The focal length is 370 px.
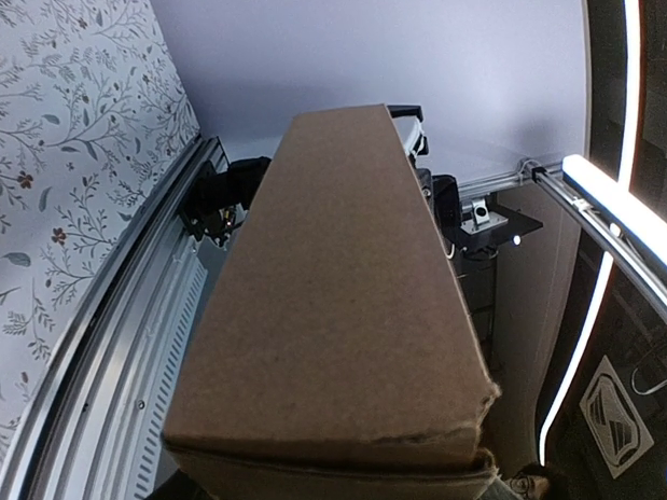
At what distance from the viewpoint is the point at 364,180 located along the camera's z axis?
110mm

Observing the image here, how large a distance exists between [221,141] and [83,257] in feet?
1.720

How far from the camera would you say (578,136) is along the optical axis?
807mm

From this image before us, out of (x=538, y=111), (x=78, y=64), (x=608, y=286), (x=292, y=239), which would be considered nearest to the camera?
(x=292, y=239)

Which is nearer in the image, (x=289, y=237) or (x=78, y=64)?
(x=289, y=237)

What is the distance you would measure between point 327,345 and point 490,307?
16.762 ft

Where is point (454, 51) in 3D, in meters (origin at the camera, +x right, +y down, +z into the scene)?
(0.260, -0.426, 0.683)

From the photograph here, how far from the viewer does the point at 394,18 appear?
0.640 metres

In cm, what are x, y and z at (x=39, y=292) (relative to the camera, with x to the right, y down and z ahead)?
(-25.0, 3.8, 24.2)

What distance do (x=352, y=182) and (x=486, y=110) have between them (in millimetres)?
806

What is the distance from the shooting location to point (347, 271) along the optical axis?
7.4cm

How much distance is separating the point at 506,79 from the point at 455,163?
9.57 inches

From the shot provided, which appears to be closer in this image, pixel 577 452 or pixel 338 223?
pixel 338 223

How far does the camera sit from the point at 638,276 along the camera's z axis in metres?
0.484

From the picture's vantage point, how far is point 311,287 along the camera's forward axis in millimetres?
72

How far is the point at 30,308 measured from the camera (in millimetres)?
229

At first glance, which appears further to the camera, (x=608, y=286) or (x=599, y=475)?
(x=599, y=475)

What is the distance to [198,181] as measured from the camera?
60.6cm

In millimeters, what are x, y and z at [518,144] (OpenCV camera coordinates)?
(467, -262, 820)

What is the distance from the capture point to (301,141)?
151mm

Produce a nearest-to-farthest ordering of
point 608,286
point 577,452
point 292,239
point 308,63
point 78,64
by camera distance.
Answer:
point 292,239, point 78,64, point 308,63, point 608,286, point 577,452

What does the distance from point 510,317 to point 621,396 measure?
1795 millimetres

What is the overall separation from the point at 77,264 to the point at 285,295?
1.084ft
